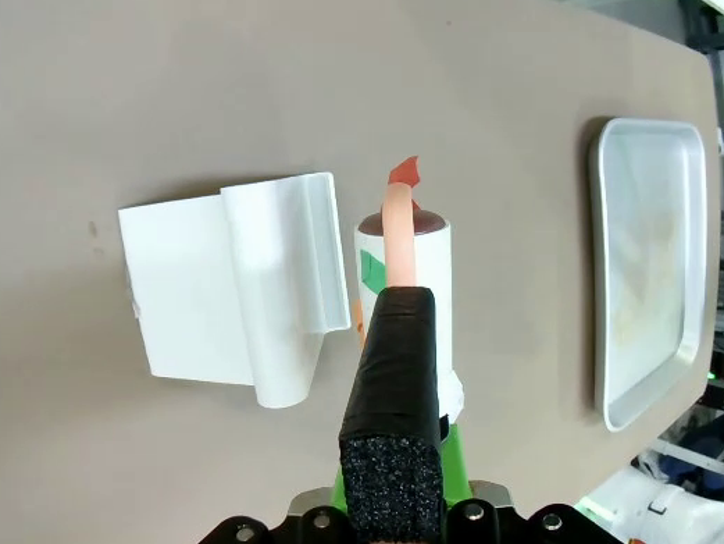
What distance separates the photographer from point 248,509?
1.098 feet

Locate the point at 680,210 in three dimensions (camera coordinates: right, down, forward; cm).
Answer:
(44.5, -9.0, 60.9)

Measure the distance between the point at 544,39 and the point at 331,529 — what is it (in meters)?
0.478

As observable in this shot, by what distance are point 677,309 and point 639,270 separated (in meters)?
0.146

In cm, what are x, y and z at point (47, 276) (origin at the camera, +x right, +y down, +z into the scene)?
(-18.1, 0.1, 25.3)

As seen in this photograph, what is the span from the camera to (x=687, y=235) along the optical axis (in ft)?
2.058

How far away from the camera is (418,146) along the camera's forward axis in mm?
373

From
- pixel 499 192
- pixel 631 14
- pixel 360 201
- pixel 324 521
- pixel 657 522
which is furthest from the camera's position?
pixel 631 14

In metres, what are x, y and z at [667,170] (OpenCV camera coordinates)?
(0.407, -0.139, 0.581)

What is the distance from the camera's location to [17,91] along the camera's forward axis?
0.230 meters

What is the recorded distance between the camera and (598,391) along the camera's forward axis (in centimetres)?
52.0

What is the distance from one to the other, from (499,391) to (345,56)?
1.052ft

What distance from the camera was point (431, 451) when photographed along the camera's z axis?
89mm

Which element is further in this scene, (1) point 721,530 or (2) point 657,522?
(2) point 657,522

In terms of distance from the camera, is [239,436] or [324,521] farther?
[239,436]

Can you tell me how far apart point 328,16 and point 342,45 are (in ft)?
0.077

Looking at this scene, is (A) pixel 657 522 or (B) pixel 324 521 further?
(A) pixel 657 522

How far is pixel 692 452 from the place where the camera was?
166.3 cm

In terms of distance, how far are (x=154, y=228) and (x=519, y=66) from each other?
0.343 meters

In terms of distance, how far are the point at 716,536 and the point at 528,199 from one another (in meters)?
0.646

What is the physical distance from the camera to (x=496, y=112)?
411mm

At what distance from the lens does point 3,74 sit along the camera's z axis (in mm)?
223

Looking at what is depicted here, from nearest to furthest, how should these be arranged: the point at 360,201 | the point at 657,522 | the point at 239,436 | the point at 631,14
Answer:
the point at 239,436 < the point at 360,201 < the point at 657,522 < the point at 631,14
